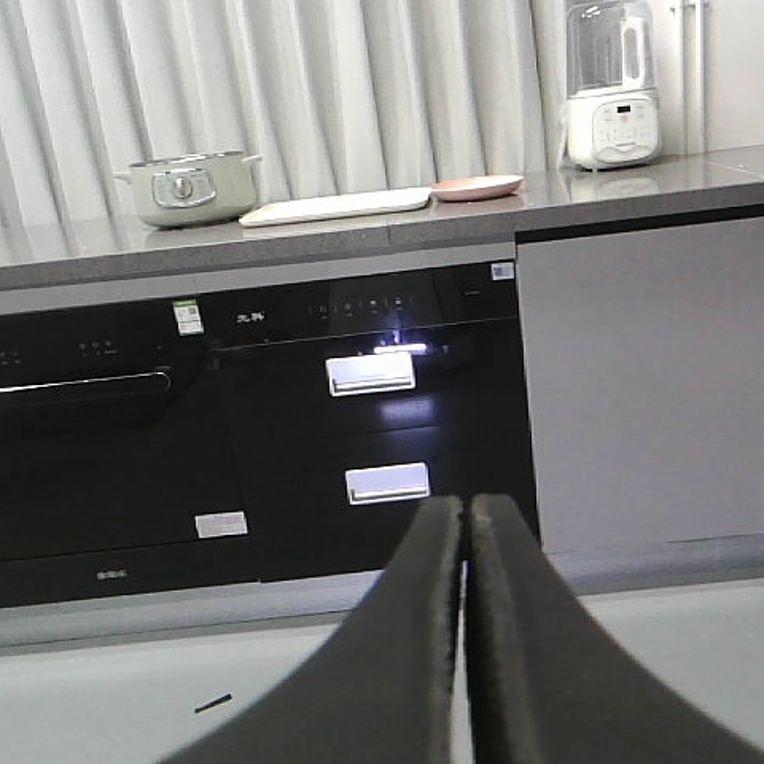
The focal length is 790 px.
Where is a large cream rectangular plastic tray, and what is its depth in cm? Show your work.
Position in the image: (370, 202)
Edge pixels: (242, 216), (428, 196)
Size in the image = √((428 − 242)² + (216 − 196)²) = 187 px
Physical size ≈ 38.4 cm
Depth = focal length × physical size ÷ size in the image = 790 × 38.4 ÷ 187 = 162.2 cm
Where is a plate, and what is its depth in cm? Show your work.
Position in the image: (484, 187)
Edge pixels: (434, 193), (519, 183)
Size in the image = √((519 − 434)² + (193 − 183)²) = 86 px
Physical size ≈ 17.4 cm
Depth = focal length × physical size ÷ size in the image = 790 × 17.4 ÷ 86 = 159.8 cm
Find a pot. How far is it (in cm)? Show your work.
Position in the image: (190, 190)
Edge pixels: (134, 197), (254, 181)
Size in the image = √((254 − 134)² + (197 − 181)²) = 121 px
Physical size ≈ 24.2 cm
Depth = focal length × physical size ÷ size in the image = 790 × 24.2 ÷ 121 = 158.0 cm
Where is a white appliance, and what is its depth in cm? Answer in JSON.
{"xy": [611, 78], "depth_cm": 182.9}
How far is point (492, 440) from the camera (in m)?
1.57
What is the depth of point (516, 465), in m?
1.59
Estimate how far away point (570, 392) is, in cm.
153.2
